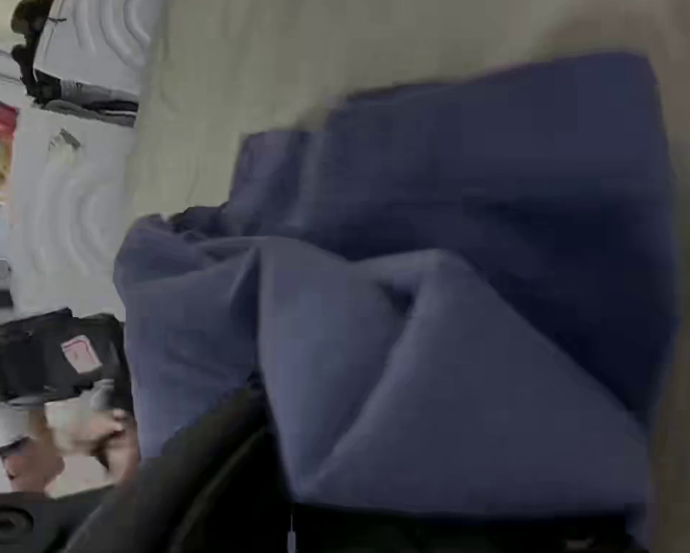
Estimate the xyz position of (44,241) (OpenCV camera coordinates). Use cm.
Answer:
(-80.9, -5.5, 92.1)

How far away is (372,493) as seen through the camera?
0.063 metres

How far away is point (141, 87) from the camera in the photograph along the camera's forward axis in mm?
929

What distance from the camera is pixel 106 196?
991mm

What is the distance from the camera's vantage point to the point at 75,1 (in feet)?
2.779

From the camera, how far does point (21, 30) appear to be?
82.0cm

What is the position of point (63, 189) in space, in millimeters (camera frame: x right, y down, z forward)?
(-765, -204, 928)

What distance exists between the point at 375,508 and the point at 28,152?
4.037 ft

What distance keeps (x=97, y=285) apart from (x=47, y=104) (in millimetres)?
570

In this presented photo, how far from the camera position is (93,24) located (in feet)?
2.913

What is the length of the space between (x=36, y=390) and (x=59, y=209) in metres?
0.977

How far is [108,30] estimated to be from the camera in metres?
0.915

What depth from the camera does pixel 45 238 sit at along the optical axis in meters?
0.922

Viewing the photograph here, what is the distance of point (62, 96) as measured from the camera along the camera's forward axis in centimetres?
92.6

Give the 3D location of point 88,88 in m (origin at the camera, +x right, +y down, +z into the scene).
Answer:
(-0.730, -0.505, 0.926)

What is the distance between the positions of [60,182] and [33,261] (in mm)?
235
